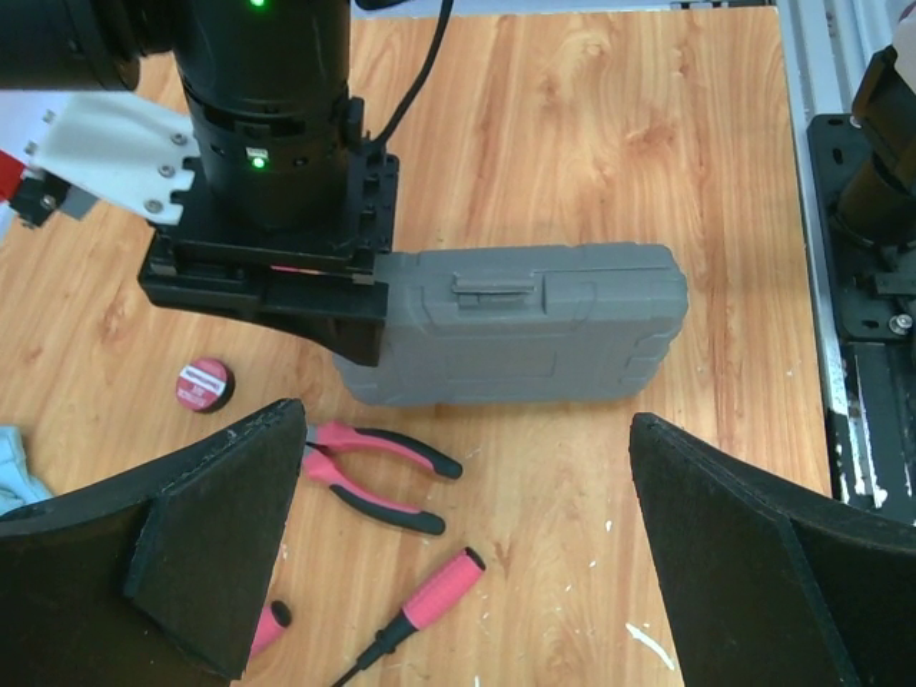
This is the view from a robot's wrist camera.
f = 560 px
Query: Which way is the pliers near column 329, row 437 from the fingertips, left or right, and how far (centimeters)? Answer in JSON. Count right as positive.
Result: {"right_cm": -9.7}
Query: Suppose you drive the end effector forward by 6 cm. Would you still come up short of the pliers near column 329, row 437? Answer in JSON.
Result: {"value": true}
